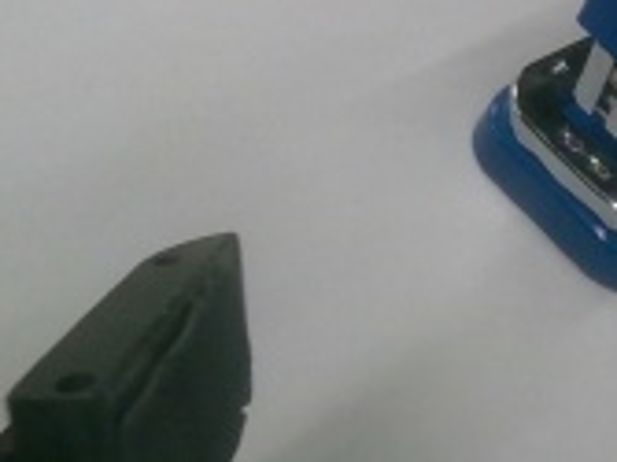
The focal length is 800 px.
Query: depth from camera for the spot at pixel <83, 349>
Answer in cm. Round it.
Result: roughly 7 centimetres
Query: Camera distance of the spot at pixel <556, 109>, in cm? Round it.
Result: roughly 17 centimetres
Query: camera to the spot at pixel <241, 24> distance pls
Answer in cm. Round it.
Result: roughly 20 centimetres
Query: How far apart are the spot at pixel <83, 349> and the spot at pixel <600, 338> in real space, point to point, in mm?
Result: roughly 110 millimetres
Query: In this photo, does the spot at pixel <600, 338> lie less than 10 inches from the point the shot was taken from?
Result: yes
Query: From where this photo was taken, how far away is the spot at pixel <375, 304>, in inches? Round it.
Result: roughly 6 inches
